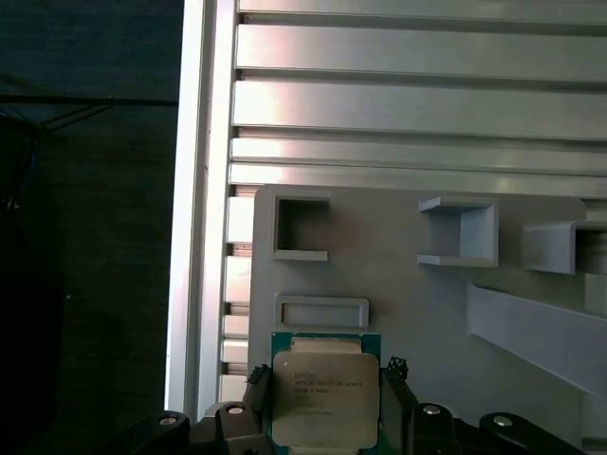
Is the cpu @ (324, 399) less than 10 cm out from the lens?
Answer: No
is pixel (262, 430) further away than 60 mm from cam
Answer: Yes
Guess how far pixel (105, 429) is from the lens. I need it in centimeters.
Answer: About 108.3 cm.
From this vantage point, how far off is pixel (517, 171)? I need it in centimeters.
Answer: 25.1 cm from the camera.
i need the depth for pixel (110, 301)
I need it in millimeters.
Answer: Its depth is about 1089 mm.
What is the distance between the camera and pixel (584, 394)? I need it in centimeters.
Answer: The depth is 24.6 cm.
